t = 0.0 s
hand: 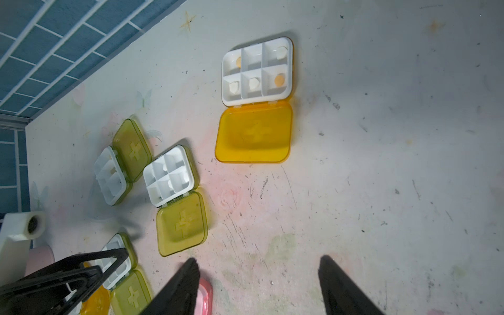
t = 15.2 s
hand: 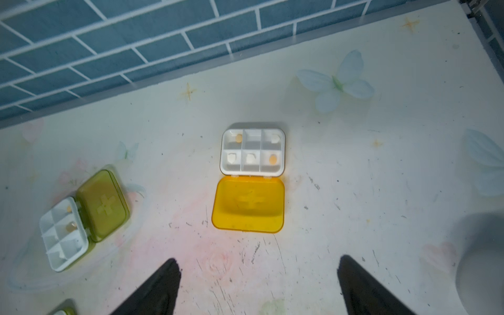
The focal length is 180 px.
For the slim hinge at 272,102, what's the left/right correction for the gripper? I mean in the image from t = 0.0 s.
Just about 2.2 centimeters right.

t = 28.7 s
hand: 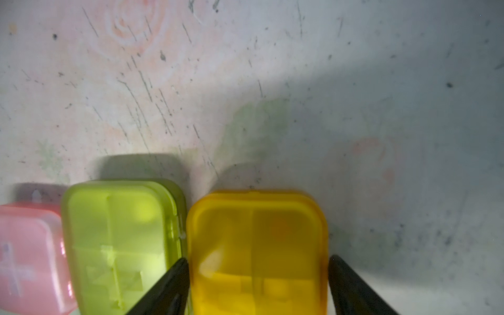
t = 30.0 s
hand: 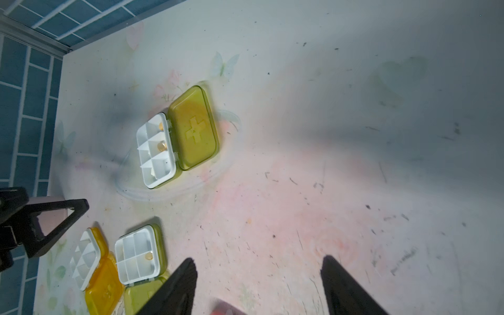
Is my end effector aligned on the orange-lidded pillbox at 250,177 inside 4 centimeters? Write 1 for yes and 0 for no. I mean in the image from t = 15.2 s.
0

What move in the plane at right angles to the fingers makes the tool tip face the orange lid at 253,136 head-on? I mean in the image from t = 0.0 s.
Move 0.2 centimeters left and 1.3 centimeters up to align with the orange lid at 253,136.

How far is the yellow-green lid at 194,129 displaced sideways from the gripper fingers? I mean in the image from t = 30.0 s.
Maybe 8.5 centimeters left.

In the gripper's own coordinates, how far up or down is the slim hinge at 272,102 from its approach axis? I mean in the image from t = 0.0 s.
Around 5.2 centimeters up, I think.

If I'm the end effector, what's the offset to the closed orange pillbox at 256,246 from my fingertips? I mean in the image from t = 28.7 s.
0.1 centimeters right, 1.7 centimeters up and 0.4 centimeters back in the hand's frame.

